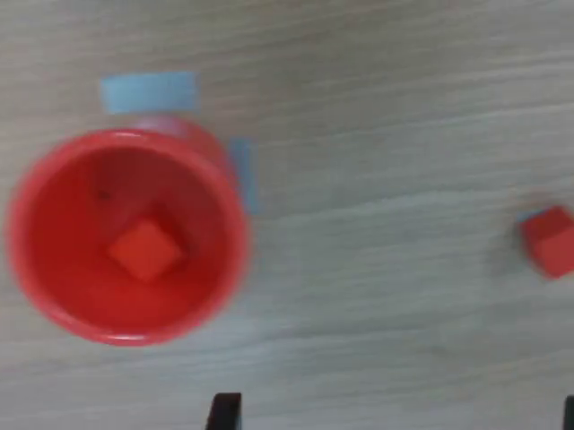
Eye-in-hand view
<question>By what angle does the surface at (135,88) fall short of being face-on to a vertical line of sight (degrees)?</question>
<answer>0</answer>
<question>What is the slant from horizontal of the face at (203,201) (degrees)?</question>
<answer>12</answer>
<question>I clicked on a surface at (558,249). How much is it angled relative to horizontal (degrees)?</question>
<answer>8</answer>
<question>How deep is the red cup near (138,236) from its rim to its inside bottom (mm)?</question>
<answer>70</answer>
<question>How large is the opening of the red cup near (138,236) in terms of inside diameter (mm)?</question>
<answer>85</answer>
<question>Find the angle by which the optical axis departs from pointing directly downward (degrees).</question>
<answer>22</answer>
